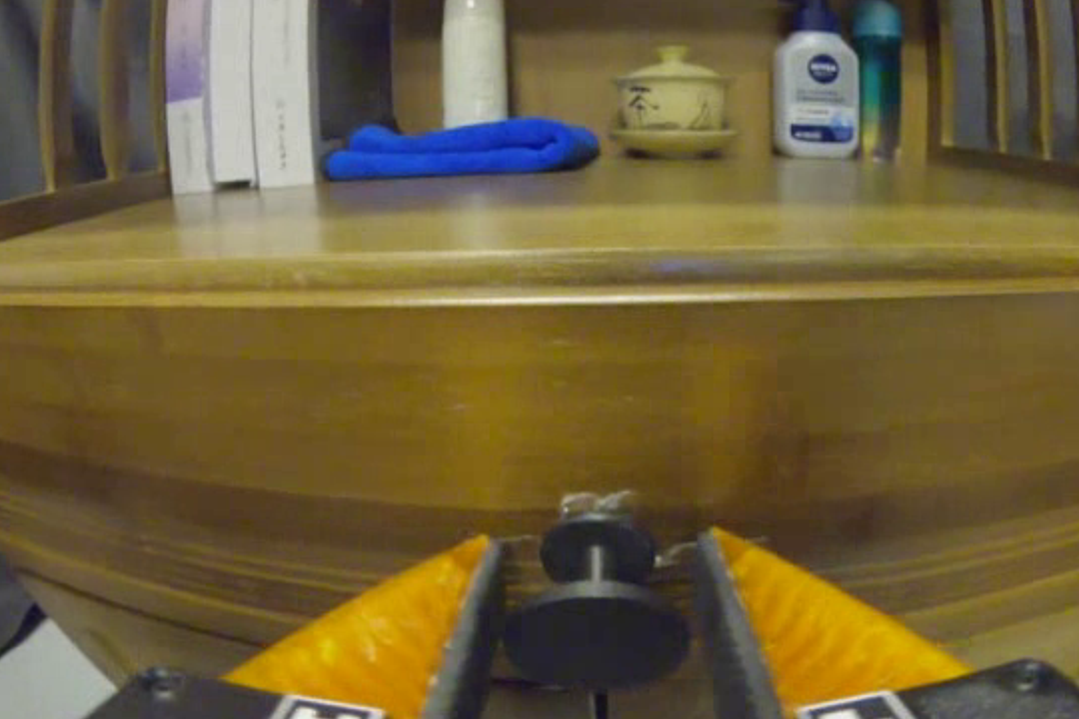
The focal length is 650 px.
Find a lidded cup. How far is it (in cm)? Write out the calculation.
Pixel: (676, 98)
Endpoints: (618, 101), (726, 101)
Span in the image = 726 - 618 = 108 px
True span ≈ 6.9 cm
Distance from the camera = focal length · true span / span in the image = 650 · 6.9 / 108 = 41.5 cm
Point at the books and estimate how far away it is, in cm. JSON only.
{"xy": [286, 10], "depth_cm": 29.0}
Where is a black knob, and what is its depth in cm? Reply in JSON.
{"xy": [596, 632], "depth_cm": 11.3}
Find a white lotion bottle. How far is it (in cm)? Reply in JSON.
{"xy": [816, 84], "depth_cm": 41.5}
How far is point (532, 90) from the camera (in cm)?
45.5
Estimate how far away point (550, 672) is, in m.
0.115
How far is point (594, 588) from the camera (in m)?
0.113
